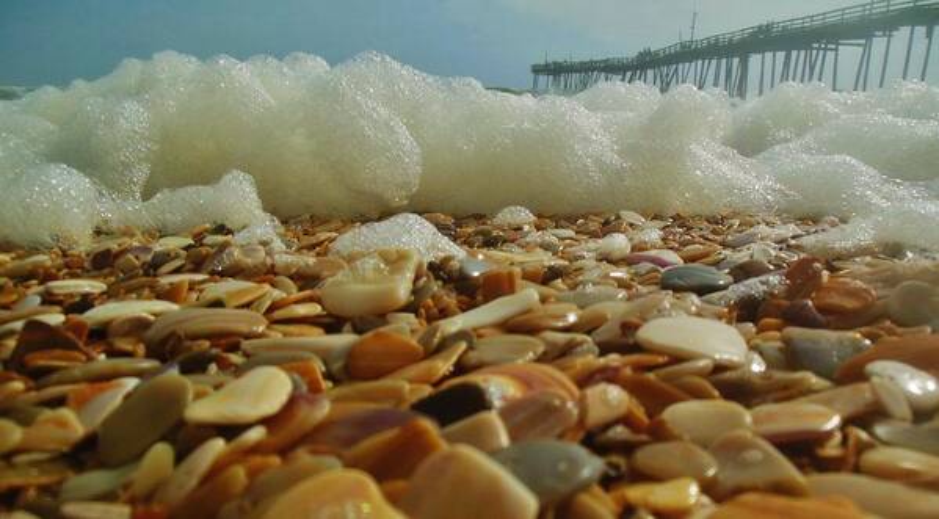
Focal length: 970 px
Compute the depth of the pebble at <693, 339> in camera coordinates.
205 millimetres
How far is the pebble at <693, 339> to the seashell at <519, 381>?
45 millimetres
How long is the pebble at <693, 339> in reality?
23 millimetres
